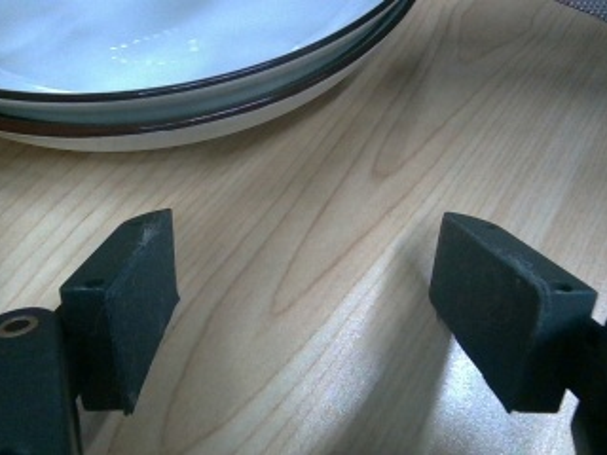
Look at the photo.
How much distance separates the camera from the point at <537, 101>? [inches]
5.5in
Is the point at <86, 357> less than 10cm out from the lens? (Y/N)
Y
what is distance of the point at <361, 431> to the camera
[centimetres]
9.2cm
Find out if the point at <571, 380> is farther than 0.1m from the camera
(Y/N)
N
